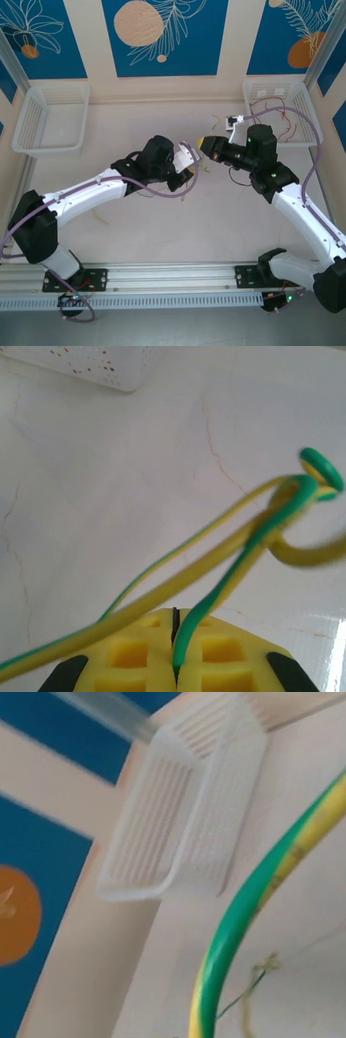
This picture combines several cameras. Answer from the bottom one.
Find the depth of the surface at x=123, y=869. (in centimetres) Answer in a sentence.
From the viewpoint of this photo, the surface at x=123, y=869 is 78 centimeters away.
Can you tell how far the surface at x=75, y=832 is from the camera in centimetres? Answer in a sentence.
From the lens, the surface at x=75, y=832 is about 80 centimeters away.
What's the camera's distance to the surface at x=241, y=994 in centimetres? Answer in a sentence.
Measured from the camera, the surface at x=241, y=994 is 51 centimeters away.
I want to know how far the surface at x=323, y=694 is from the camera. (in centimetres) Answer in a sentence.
The distance between the lens and the surface at x=323, y=694 is 64 centimeters.
